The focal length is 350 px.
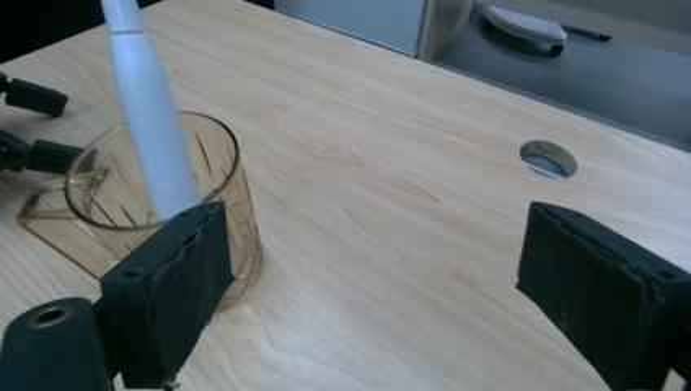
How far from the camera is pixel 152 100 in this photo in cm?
16.4

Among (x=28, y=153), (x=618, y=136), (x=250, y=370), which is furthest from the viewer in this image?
(x=618, y=136)

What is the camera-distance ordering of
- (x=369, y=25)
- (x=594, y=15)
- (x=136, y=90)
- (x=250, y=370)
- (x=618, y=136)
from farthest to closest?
(x=369, y=25)
(x=594, y=15)
(x=618, y=136)
(x=250, y=370)
(x=136, y=90)

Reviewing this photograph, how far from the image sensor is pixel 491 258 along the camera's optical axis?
0.822 ft

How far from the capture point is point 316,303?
0.741ft

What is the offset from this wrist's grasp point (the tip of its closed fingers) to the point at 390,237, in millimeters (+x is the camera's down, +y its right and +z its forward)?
(22, 25, 147)

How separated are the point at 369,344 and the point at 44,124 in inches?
13.97

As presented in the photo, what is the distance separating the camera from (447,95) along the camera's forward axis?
375 mm

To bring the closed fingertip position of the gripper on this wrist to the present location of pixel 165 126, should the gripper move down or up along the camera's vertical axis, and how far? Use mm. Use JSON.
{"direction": "up", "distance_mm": 42}

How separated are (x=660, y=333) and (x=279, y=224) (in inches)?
8.98

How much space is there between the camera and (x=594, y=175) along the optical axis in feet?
1.00

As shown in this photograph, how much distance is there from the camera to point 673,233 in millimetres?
268

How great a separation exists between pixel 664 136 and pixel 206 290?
1640 mm

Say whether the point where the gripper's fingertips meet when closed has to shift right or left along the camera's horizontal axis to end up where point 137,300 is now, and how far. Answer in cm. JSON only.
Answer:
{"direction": "left", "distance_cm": 4.4}

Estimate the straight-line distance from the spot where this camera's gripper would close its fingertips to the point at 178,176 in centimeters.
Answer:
11.8

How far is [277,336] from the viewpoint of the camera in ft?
0.70

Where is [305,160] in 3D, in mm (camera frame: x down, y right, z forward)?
(-31, -33, 307)

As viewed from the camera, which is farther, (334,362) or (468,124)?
(468,124)

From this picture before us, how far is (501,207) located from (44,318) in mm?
282

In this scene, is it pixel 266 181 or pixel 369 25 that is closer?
pixel 266 181

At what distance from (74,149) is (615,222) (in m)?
0.42

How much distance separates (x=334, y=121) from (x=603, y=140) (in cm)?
25.9

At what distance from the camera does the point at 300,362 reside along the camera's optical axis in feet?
0.67

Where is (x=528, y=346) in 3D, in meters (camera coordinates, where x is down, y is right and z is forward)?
(0.091, 0.112, 0.212)

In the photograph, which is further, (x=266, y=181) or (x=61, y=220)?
(x=266, y=181)

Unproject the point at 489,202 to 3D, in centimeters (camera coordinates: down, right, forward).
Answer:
(0.5, 11.7, 28.2)

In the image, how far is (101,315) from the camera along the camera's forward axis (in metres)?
0.06
